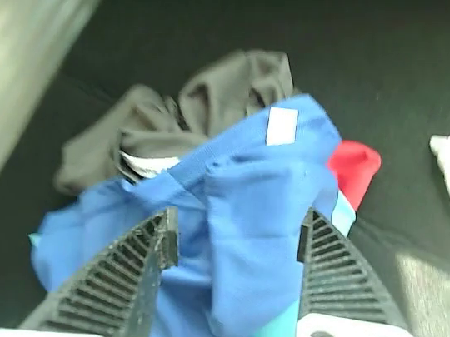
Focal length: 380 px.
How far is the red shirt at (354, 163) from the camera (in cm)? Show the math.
Real size ≈ 4.1 cm
Edges: (340, 191), (364, 145)
Size in the image = √((364 − 340)² + (191 − 145)²) = 52 px
Distance = focal length × real size / size in the image = 380 × 4.1 / 52 = 30.0 cm
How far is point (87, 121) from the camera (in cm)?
40.8
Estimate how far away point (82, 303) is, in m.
0.087
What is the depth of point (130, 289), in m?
0.094
